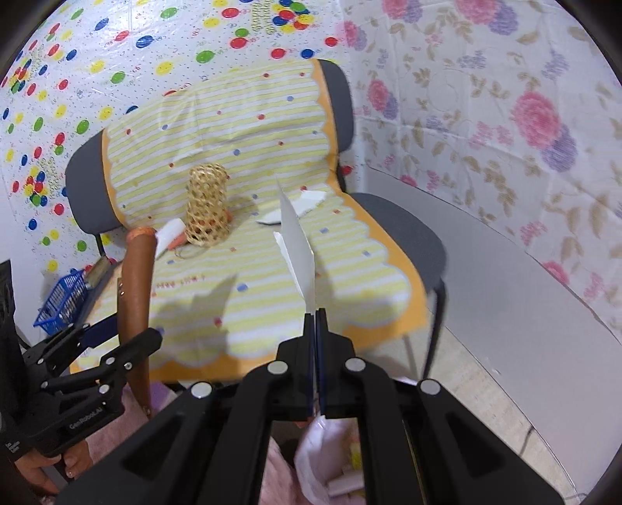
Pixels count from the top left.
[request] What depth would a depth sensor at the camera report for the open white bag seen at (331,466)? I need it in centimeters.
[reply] around 34.3 cm
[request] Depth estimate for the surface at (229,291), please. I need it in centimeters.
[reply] around 31.2 cm
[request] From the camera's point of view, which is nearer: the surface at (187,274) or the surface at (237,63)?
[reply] the surface at (187,274)
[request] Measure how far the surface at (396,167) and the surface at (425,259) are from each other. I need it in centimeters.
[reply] around 48.8 cm
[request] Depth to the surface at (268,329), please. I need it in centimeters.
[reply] around 26.4 cm
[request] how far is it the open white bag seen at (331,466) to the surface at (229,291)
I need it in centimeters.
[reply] around 39.4 cm
